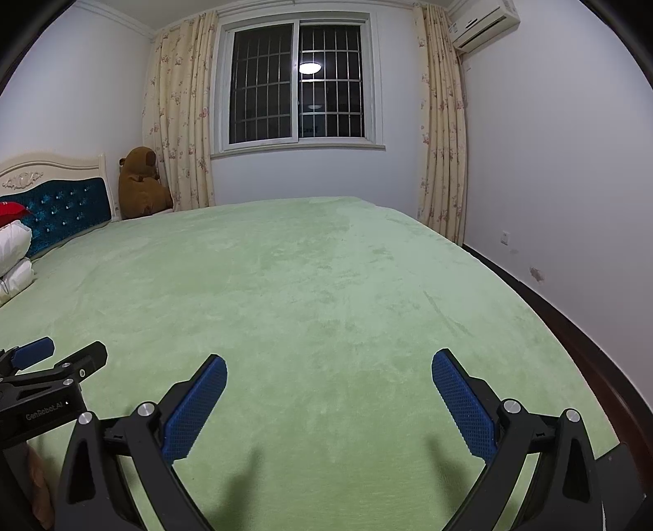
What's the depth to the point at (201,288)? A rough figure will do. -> approx. 34cm
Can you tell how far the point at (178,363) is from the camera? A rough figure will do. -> approx. 19cm
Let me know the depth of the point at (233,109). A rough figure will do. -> approx. 194cm
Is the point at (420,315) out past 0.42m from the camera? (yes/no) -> no
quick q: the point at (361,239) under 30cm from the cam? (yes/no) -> no
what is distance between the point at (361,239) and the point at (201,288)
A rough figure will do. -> approx. 34cm
